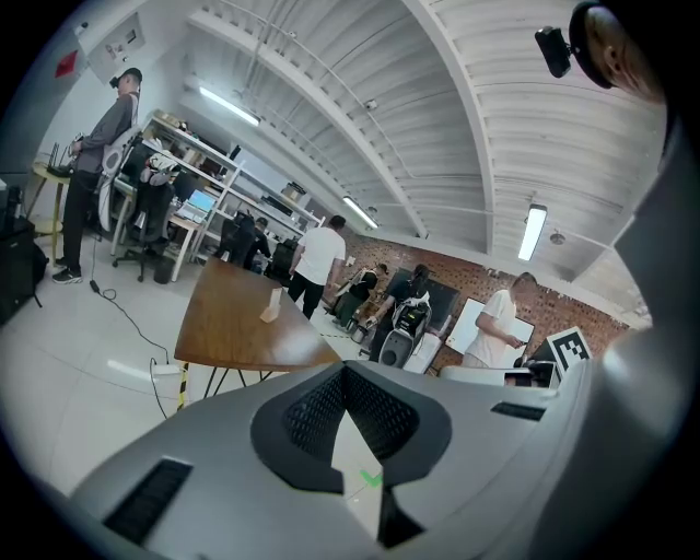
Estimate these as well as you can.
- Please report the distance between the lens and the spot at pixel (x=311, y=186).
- 3.75 metres
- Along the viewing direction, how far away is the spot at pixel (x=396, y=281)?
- 3.15 metres
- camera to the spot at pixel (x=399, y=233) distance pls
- 4.45 metres
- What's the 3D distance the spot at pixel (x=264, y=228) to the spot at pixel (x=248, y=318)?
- 2.17 metres
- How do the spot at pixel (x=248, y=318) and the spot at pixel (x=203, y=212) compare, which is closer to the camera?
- the spot at pixel (x=248, y=318)
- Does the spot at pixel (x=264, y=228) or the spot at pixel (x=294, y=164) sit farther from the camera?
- the spot at pixel (x=294, y=164)
